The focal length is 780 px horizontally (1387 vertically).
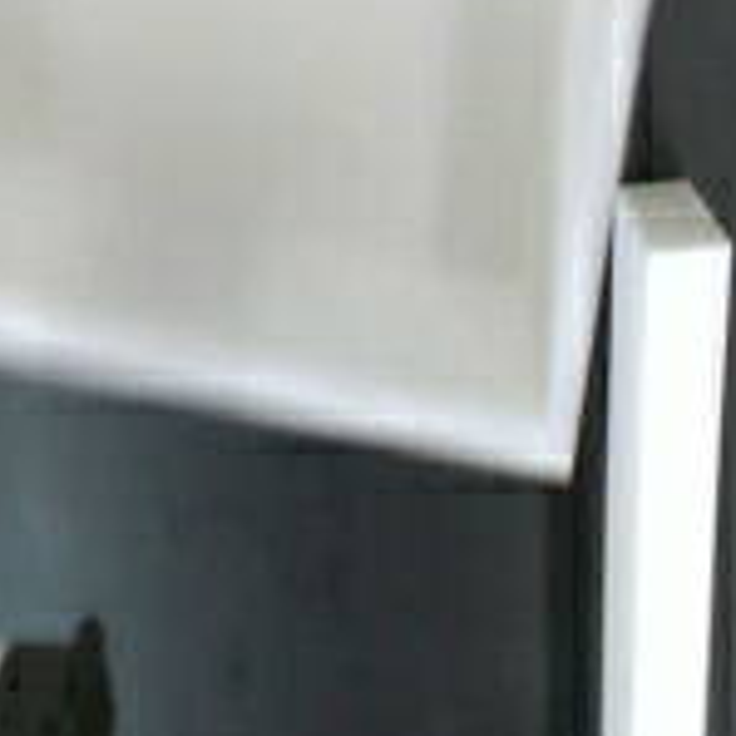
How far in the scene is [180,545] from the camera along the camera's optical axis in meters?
0.25

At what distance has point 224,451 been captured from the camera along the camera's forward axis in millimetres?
245

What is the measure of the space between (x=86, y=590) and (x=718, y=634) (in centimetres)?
20.7

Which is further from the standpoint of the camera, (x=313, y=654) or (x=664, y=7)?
(x=313, y=654)

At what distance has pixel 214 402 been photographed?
9.52 inches

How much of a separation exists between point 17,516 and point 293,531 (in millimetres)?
87

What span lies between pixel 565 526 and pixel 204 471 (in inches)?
4.53

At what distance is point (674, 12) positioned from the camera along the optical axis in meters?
0.21

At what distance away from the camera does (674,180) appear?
22.3cm

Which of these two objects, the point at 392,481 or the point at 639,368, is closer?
the point at 639,368

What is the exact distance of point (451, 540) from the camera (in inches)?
9.95

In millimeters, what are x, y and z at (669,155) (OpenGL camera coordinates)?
(86, 34, -221)

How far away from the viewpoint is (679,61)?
0.21 metres

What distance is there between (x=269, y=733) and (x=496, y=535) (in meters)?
0.09

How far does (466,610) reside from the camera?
0.26 m

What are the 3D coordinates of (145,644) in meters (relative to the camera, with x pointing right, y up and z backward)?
(-0.073, -0.051, -0.262)

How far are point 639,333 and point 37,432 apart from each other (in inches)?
7.03

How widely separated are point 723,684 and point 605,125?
0.12 meters

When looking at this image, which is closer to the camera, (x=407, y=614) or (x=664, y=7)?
(x=664, y=7)

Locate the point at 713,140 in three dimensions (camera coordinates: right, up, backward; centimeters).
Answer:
(9.9, 3.7, -22.0)

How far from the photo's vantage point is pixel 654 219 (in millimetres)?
208
